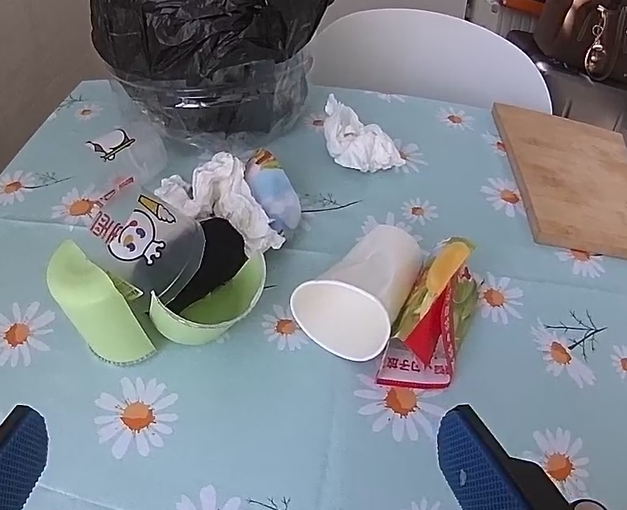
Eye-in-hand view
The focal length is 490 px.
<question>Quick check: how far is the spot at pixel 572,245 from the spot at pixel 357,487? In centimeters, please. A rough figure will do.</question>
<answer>Roughly 32 centimeters.</answer>
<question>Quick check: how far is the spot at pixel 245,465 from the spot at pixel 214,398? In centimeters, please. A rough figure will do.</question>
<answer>Roughly 5 centimeters.</answer>
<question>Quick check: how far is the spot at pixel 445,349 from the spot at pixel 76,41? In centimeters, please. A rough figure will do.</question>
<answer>Roughly 104 centimeters.</answer>
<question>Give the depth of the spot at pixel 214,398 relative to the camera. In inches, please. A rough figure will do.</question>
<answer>About 13 inches from the camera.</answer>
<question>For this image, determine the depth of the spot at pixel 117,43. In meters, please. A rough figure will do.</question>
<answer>Roughly 0.40 meters from the viewpoint.</answer>
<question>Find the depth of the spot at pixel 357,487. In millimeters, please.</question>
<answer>I'd estimate 284 millimeters.</answer>
